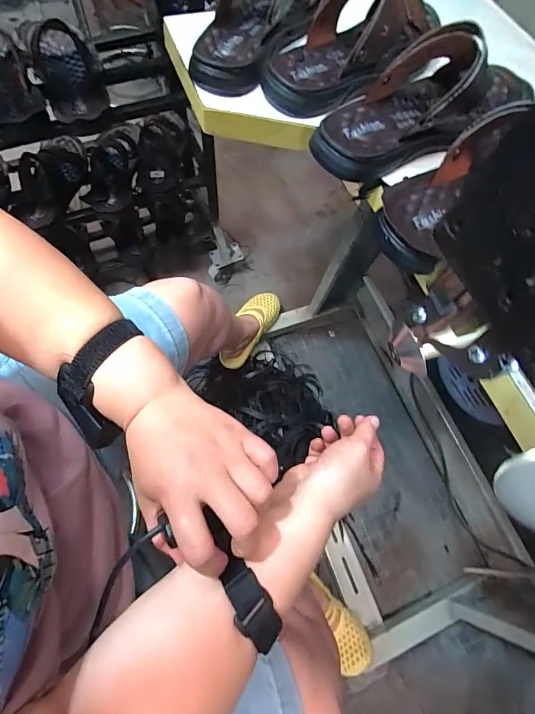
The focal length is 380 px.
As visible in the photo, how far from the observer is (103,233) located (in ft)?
3.365

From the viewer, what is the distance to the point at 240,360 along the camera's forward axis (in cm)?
103.1

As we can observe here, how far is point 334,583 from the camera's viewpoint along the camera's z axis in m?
0.939

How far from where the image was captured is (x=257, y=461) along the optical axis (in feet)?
0.901

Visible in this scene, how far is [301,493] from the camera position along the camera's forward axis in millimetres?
312

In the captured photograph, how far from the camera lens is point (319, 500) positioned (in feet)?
1.011

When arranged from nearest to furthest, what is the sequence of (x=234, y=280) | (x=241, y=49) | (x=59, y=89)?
(x=241, y=49) < (x=59, y=89) < (x=234, y=280)

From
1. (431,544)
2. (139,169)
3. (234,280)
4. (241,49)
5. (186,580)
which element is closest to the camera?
(186,580)

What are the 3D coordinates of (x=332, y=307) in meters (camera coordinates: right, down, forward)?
(0.190, -0.153, 1.129)

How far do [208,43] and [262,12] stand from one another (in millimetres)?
115

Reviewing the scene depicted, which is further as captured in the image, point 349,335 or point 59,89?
point 349,335

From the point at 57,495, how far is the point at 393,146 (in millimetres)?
497

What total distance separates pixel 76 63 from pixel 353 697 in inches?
55.05

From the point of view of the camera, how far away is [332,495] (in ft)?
1.019

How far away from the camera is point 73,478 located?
378 millimetres

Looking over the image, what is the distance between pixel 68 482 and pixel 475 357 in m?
0.371

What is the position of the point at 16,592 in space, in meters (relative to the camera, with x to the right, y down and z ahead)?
(-0.144, 0.134, 0.221)

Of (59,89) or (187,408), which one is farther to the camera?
(59,89)

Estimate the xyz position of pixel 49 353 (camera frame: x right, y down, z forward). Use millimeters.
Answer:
(-170, -4, 287)

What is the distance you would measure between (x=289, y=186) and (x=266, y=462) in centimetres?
124.5

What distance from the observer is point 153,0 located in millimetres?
1051

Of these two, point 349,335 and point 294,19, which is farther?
point 349,335

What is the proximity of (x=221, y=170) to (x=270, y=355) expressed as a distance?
27.68 inches
